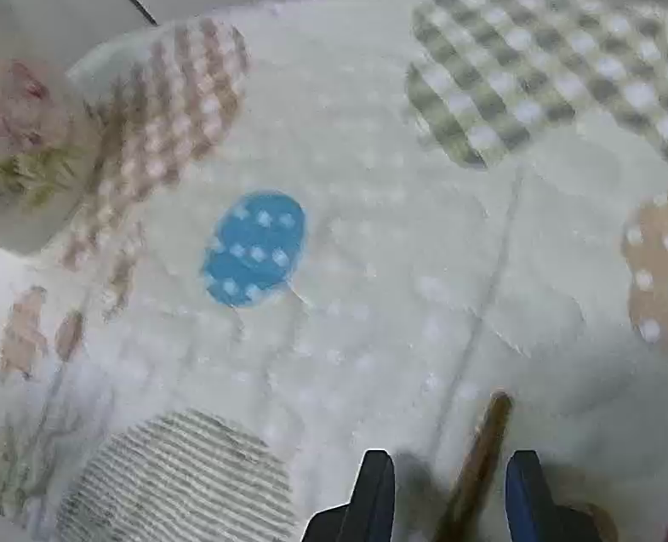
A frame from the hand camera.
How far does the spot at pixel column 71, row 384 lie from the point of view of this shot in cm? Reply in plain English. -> The z-distance from the camera to the spot at pixel column 71, row 384 is 19.5 cm.
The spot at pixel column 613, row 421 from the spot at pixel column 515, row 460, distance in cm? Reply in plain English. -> Straight-line distance, the spot at pixel column 613, row 421 to the spot at pixel column 515, row 460: 2.9 cm.
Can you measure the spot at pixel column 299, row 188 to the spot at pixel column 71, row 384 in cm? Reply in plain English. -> The actual distance between the spot at pixel column 299, row 188 and the spot at pixel column 71, row 384 is close to 12.2 cm.
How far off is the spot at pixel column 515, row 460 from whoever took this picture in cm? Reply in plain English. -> Looking through the camera, the spot at pixel column 515, row 460 is about 10.4 cm away.
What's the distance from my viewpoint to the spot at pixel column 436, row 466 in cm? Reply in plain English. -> The camera's distance to the spot at pixel column 436, row 466 comes out to 12.3 cm.
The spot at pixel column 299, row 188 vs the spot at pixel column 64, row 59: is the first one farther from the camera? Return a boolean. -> False
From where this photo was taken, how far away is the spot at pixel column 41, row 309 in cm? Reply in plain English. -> In camera coordinates, the spot at pixel column 41, row 309 has a depth of 22.6 cm.
